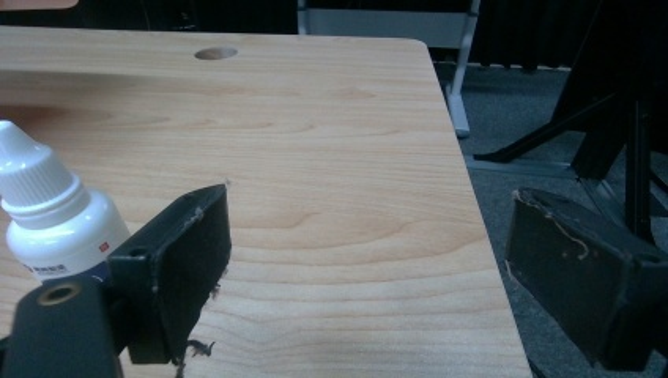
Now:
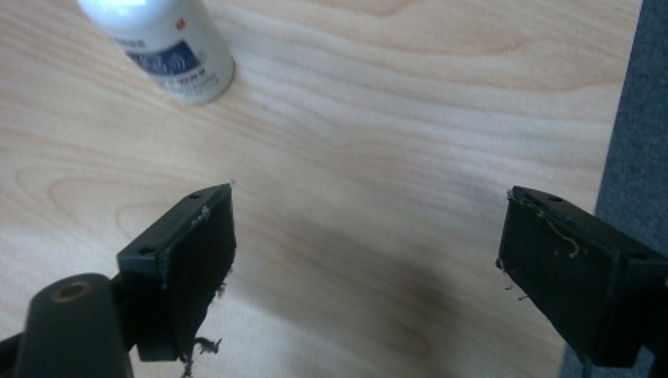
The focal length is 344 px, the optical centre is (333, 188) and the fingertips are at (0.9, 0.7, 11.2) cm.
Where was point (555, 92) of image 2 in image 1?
[442, 254]
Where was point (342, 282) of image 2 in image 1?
out of view
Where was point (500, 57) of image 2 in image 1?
[390, 238]
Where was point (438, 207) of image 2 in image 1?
out of view
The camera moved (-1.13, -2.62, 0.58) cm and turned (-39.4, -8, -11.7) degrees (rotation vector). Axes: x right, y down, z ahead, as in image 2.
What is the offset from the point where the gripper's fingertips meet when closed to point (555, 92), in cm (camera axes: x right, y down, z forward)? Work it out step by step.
Match in image 1: (442, 254)
Lens distortion: small
Corrected for the turn = (442, 254) rotated by (39.4, 8, 11.7) degrees = (521, 31)
Disparity in y = 31 - 92 = -61 px
Pixels from centre = 31 - 188 = -157 px
Depth = (focal length * move down - pixels from centre * move ahead) / disparity = (344 * (-2.62) - (-157) * 0.58) / (-61) = (-901.28 - (-91.06)) / (-61) = -810.22 / (-61) = 13.3 cm
Right of the camera = (x - centre x) * depth / focal length = (555 - 333) * 13.3 / 344 = 8.6 cm
Down from the camera = (y - centre y) * depth / focal length = (92 - 188) * 13.3 / 344 = -3.7 cm
From the fingertips = (right, down, depth) - fingertips = (8.6, -3.7, 13.3) - (0.9, 0.7, 11.2) = (7.7, -4.4, 2.1) cm
Between the fingers? no
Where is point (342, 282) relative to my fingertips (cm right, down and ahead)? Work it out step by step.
Match in image 1: out of view, so can't triangulate
Depth ≈ 12.4 cm
Right of the camera = (x - centre x) * depth / focal length = (342 - 333) * 12.4 / 344 = 0.3 cm
Down from the camera = (y - centre y) * depth / focal length = (282 - 188) * 12.4 / 344 = 3.4 cm
From the fingertips = (right, down, depth) - fingertips = (0.3, 3.4, 12.4) - (0.9, 0.7, 11.2) = (-0.6, 2.7, 1.2) cm
Between the fingers? no
